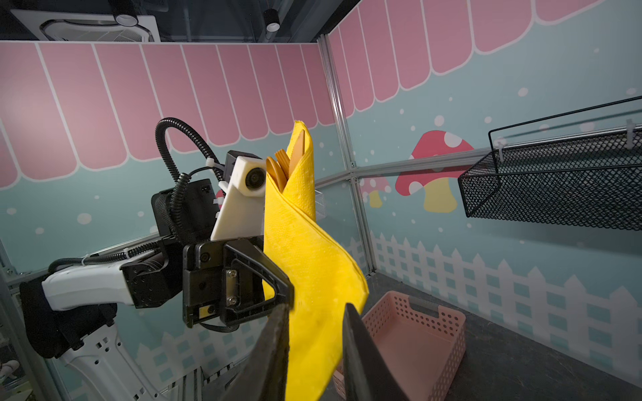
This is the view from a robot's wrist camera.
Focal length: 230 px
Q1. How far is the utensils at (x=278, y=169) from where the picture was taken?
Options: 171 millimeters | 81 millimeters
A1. 171 millimeters

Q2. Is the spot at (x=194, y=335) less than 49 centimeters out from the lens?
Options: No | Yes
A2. No

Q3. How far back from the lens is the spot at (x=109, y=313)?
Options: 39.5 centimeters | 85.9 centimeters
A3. 39.5 centimeters

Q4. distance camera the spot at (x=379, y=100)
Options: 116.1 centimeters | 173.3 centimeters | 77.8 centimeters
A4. 77.8 centimeters

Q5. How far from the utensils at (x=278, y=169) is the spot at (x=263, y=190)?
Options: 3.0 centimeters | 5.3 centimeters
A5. 5.3 centimeters

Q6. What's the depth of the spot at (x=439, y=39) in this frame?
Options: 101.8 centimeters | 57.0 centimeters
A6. 57.0 centimeters

